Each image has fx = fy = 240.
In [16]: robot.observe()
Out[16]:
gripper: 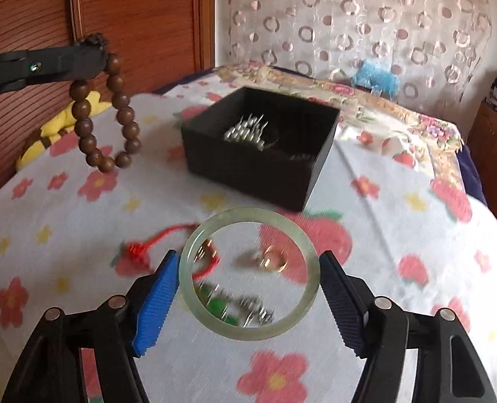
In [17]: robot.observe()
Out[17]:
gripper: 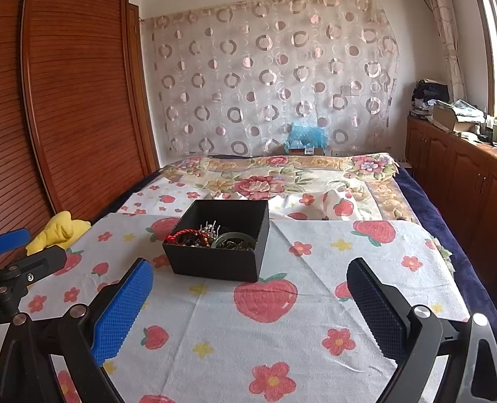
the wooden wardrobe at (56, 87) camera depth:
67.1 cm.
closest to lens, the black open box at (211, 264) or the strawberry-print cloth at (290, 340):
The strawberry-print cloth.
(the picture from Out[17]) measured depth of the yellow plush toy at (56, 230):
53.7 cm.
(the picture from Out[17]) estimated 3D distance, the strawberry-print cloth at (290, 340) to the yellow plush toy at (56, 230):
69.0 cm.
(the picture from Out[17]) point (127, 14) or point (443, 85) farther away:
Point (443, 85).
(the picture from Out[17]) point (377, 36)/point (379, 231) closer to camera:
Point (379, 231).
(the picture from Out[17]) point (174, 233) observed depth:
33.2 cm.
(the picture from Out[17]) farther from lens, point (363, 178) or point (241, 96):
Point (241, 96).
